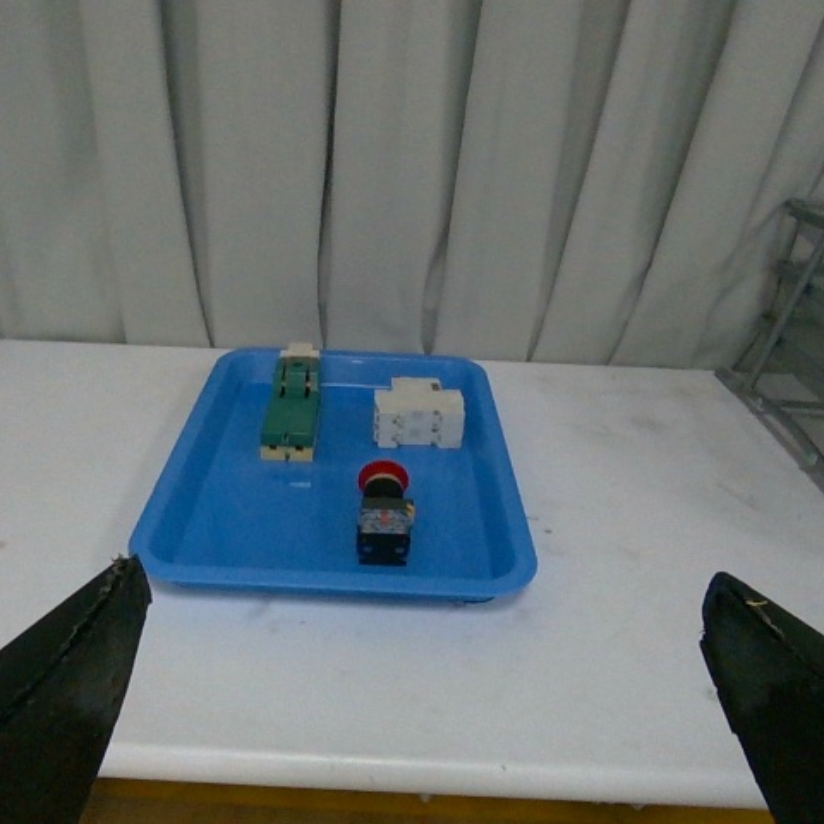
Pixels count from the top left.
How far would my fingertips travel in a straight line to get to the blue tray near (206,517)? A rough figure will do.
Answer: 437 mm
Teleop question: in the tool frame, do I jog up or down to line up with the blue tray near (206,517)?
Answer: down
